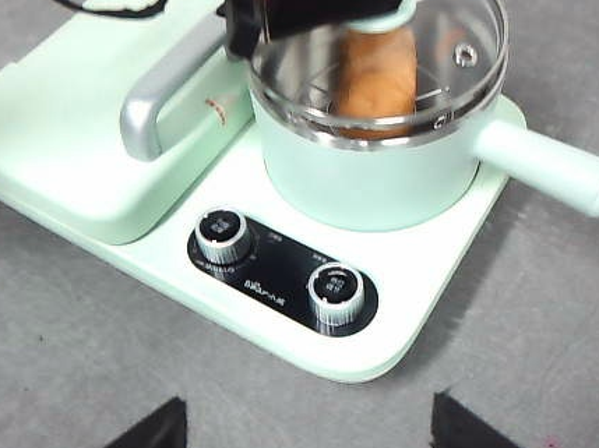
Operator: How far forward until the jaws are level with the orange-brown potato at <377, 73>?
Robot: 28.4 centimeters
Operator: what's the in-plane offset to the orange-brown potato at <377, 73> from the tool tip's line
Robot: 4.2 centimeters right and 4.3 centimeters up
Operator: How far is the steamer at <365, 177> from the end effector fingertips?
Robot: 25.9 centimeters
